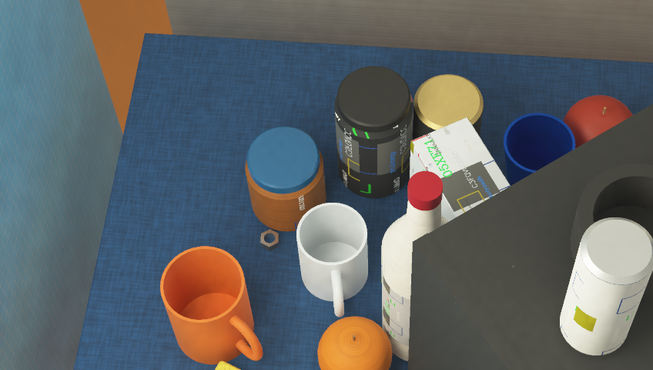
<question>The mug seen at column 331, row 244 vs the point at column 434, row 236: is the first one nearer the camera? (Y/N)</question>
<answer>N.</answer>
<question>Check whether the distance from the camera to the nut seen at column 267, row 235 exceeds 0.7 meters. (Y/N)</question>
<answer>Y.</answer>
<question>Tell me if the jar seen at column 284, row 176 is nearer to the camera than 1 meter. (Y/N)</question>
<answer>N.</answer>
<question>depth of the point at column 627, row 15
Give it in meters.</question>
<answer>1.66 meters.</answer>
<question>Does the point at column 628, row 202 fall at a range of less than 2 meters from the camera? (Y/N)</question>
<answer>Y.</answer>
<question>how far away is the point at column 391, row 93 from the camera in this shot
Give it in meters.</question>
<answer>1.34 meters.</answer>
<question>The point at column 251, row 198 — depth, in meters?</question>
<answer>1.42 meters.</answer>
